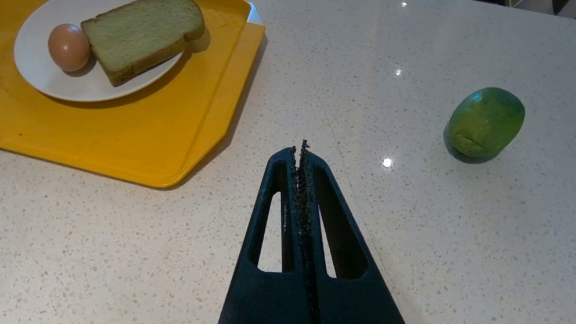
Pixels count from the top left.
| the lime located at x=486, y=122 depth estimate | 35.3 centimeters |
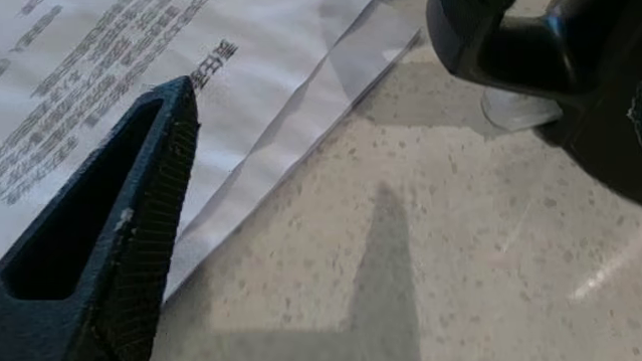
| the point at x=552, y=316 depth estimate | 25.7 centimeters |
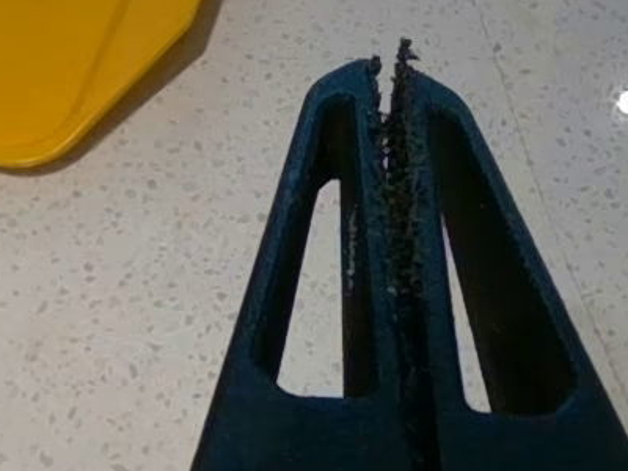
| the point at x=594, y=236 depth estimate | 35.4 centimeters |
